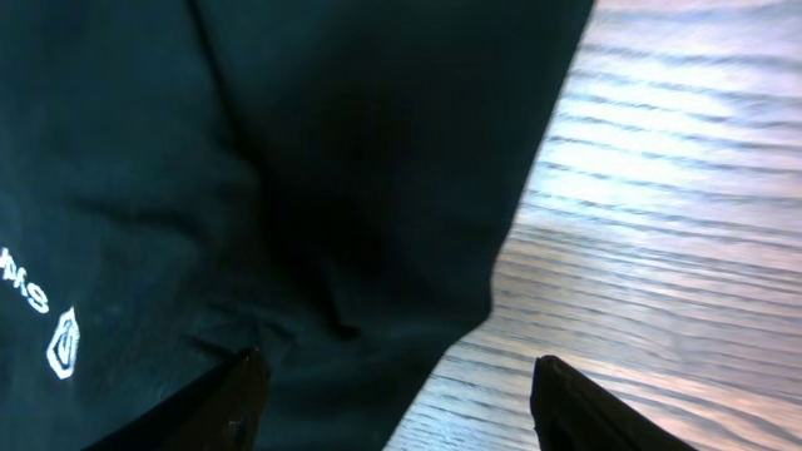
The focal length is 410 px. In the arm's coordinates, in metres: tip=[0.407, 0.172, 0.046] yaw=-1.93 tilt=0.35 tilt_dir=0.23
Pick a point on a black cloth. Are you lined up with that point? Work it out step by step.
Black cloth: pixel (268, 149)
Where the gripper would land: (427, 303)
Offset right in the image ≈ -0.058 m
Offset up in the image ≈ 0.051 m
Image right, in the arm's axes = (cos(yaw), sin(yaw)) = (cos(-1.93), sin(-1.93)) = (-0.352, -0.936)
Image up, in the arm's axes = (-sin(yaw), cos(yaw)) = (0.936, -0.352)
Move = offset right × image right + offset up × image up = -0.058 × (-0.352, -0.936) + 0.051 × (0.936, -0.352) = (0.068, 0.036) m
Goal = tip + move = (0.407, 0.172) + (0.068, 0.036) = (0.475, 0.208) m
Length of the move = √(0.068² + 0.036²) = 0.077 m
Lined up (within 0.02 m)? 0.077 ≥ 0.02, so no
